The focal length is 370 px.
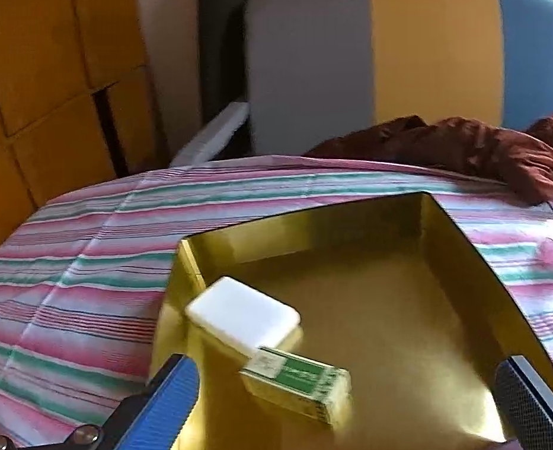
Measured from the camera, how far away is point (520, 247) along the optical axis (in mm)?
344

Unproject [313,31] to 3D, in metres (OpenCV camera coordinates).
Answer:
(0.084, -0.562, 0.951)

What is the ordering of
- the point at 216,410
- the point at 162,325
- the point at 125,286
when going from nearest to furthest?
the point at 216,410 → the point at 162,325 → the point at 125,286

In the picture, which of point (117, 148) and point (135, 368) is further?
point (117, 148)

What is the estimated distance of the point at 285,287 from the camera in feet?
1.21

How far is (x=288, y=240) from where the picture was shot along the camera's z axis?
15.84 inches

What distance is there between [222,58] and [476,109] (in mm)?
806

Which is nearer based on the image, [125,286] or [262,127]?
[125,286]

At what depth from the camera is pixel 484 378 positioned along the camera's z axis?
0.23 meters

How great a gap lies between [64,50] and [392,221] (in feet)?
3.54

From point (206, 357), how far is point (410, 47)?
943 millimetres

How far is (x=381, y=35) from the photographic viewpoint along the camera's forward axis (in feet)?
2.94

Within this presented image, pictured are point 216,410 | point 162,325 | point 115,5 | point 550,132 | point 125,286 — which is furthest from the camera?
point 115,5

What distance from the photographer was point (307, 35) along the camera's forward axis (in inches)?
37.73

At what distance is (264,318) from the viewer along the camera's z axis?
0.31 metres

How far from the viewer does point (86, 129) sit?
103.6 cm

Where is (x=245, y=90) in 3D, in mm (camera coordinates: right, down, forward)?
(-111, -429, 1115)

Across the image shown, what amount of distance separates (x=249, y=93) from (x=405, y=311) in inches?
36.33

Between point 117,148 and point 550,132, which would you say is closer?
point 550,132

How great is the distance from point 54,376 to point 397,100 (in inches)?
39.24

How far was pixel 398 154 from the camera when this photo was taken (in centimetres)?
57.6

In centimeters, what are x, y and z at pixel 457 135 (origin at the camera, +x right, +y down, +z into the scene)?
(27.1, -14.2, 49.7)

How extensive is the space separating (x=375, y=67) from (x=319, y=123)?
234 millimetres
